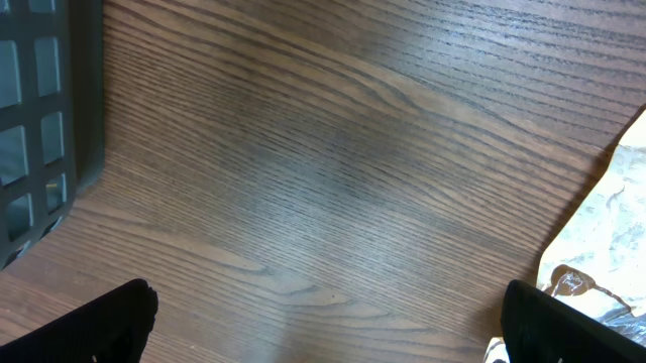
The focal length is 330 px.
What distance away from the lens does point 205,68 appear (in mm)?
193

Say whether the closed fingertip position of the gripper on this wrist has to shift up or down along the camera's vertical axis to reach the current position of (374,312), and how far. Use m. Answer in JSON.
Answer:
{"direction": "down", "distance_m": 0.064}

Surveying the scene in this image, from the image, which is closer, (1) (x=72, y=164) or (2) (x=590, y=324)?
(2) (x=590, y=324)

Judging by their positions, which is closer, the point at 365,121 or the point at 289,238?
the point at 365,121

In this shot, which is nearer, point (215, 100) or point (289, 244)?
point (215, 100)

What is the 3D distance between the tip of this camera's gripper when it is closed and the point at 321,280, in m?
0.152

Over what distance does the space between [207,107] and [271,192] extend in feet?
0.219

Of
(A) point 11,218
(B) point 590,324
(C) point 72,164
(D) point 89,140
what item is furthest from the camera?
(D) point 89,140

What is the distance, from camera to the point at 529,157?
0.609 ft

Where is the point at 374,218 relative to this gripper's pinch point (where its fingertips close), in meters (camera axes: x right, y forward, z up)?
(0.034, 0.120, 0.010)

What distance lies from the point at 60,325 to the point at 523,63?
0.207 meters

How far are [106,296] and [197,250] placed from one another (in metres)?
0.179

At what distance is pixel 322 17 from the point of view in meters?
0.174

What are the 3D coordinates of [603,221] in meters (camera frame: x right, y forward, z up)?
(0.157, 0.182, -0.022)

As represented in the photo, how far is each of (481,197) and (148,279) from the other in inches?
10.23

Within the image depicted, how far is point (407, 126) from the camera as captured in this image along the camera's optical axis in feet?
0.622

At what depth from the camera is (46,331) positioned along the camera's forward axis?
6.3cm

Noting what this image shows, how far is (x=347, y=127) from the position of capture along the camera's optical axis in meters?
0.195

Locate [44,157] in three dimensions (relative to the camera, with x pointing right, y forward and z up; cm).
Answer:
(-14.1, 16.3, 1.2)

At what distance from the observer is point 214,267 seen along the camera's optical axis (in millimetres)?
253

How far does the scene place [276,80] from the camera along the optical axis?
0.190 meters

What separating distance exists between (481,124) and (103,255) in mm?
296

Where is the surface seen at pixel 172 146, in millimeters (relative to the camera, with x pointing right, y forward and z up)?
(-101, 217, 24)

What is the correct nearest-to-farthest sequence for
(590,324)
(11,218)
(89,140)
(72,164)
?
(590,324)
(11,218)
(72,164)
(89,140)

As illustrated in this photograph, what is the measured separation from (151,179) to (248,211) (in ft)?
0.237

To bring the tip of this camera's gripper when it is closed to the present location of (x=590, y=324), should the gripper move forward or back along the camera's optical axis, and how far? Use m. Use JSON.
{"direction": "back", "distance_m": 0.028}

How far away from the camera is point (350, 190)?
8.28 inches
